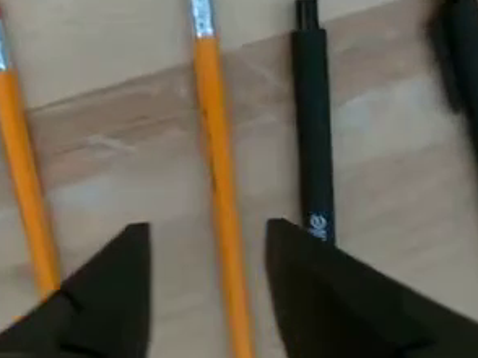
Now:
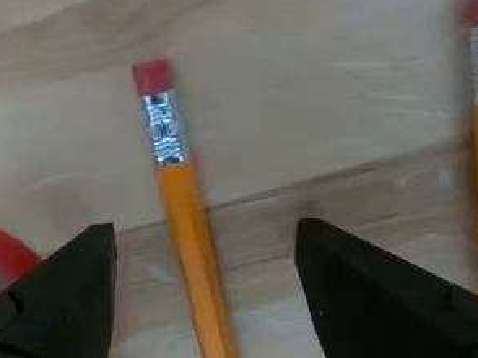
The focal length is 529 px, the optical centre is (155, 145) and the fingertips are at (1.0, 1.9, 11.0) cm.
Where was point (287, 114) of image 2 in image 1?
[79, 43]
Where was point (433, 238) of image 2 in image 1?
[176, 133]
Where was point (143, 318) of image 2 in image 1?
out of view
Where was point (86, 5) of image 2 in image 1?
out of view
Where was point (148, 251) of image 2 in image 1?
out of view
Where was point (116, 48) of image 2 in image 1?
out of view
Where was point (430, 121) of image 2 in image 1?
[169, 51]
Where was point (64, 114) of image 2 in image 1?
out of view
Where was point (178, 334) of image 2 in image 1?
[5, 211]
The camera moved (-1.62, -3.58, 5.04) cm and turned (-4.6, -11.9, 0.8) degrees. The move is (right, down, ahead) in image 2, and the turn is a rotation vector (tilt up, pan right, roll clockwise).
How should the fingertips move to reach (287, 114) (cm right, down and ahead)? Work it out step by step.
In image 1: (79, 43)
Lens distortion: small
With the camera's turn undone = (79, 43) rotated by (4.6, 11.9, -0.8) degrees = (187, -1)
Parallax in y = -1 - 114 = -115 px
Pixels from centre = -1 - 145 = -146 px
Depth = (focal length * move down - pixels from centre * move ahead) / parallax = (529 * (-3.58) - (-146) * 5.04) / (-115) = (-1893.82 - (-735.84)) / (-115) = -1157.98 / (-115) = 10.1 cm
Right of the camera = (x - centre x) * depth / focal length = (287 - 155) * 10.1 / 529 = 2.5 cm
Down from the camera = (y - centre y) * depth / focal length = (114 - 145) * 10.1 / 529 = -0.6 cm
From the fingertips = (right, down, depth) - fingertips = (2.5, -0.6, 10.1) - (1.0, 1.9, 11.0) = (1.5, -2.5, -0.9) cm
Is that point where the fingertips would close? no
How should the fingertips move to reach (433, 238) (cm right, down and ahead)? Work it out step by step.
In image 1: (176, 133)
Lens distortion: small
With the camera's turn undone = (176, 133) rotated by (4.6, 11.9, -0.8) degrees = (289, 88)
Parallax in y = 88 - 238 = -150 px
Pixels from centre = 88 - 145 = -57 px
Depth = (focal length * move down - pixels from centre * move ahead) / parallax = (529 * (-3.58) - (-57) * 5.04) / (-150) = (-1893.82 - (-287.28)) / (-150) = -1606.54 / (-150) = 10.7 cm
Right of the camera = (x - centre x) * depth / focal length = (433 - 155) * 10.7 / 529 = 5.6 cm
Down from the camera = (y - centre y) * depth / focal length = (238 - 145) * 10.7 / 529 = 1.9 cm
From the fingertips = (right, down, depth) - fingertips = (5.6, 1.9, 10.7) - (1.0, 1.9, 11.0) = (4.6, 0.0, -0.3) cm
Is that point where the fingertips would close? maybe
